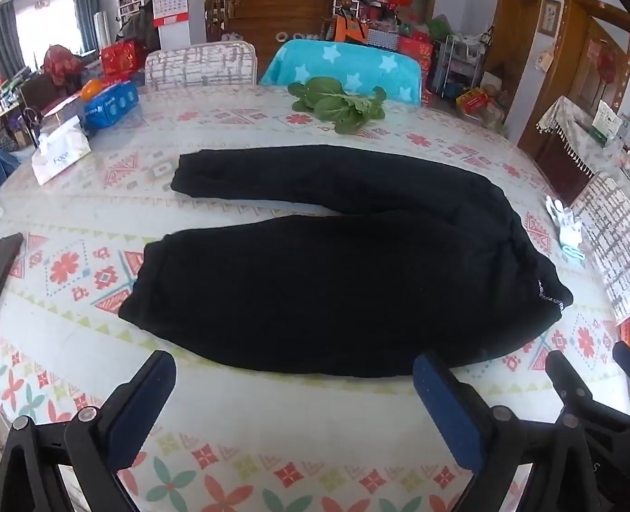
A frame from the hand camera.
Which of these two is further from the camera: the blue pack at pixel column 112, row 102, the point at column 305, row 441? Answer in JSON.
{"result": "blue pack at pixel column 112, row 102"}
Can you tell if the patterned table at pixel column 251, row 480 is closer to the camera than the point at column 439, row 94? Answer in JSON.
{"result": true}
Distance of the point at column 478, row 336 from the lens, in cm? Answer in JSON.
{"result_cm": 22.9}
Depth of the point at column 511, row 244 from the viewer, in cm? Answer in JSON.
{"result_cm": 32.5}
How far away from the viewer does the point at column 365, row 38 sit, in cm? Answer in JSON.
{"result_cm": 203.6}
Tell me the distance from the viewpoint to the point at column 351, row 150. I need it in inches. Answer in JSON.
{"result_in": 16.4}
